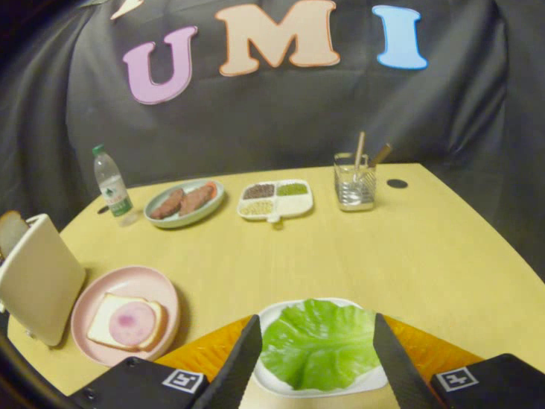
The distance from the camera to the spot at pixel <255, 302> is 303mm.
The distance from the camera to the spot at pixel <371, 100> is 665mm.
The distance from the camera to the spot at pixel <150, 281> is 334mm.
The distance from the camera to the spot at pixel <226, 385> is 71mm.
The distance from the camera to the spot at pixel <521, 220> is 521mm.
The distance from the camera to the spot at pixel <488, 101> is 547mm.
